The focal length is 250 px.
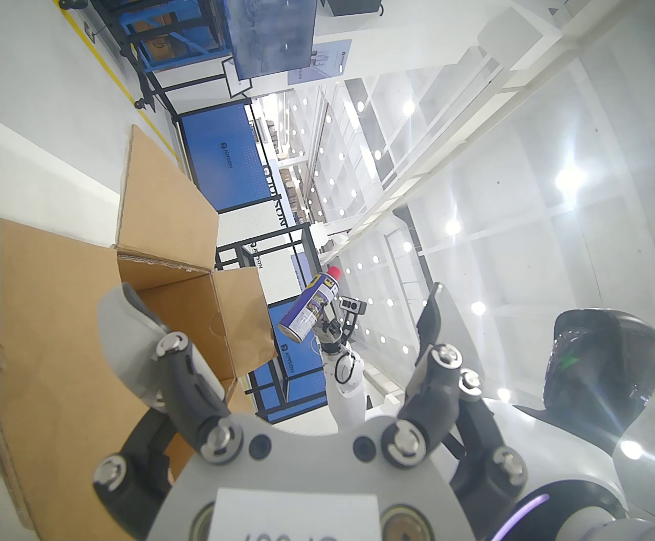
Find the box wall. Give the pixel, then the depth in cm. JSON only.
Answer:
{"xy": [169, 204], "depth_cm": 28.9}

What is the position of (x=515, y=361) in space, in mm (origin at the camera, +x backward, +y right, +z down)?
(-4113, 3553, 1520)

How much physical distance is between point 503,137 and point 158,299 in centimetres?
553.2

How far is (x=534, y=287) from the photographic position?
3.820 m

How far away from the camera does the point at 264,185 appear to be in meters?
3.381

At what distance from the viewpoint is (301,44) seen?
7.783 feet

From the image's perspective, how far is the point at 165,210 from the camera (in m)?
0.281

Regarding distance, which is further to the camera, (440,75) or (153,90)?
(440,75)

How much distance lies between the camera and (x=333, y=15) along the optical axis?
243.9cm

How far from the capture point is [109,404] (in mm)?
152

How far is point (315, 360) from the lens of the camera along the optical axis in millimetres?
3235

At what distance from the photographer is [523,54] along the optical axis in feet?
9.418

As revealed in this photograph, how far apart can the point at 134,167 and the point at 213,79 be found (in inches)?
138.58

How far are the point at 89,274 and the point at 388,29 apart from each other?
3928 millimetres

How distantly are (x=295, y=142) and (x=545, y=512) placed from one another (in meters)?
6.156

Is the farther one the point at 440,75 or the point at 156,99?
the point at 440,75

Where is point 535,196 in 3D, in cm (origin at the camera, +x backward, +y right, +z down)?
(-366.9, 350.5, -123.9)

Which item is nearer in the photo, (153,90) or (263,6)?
(263,6)
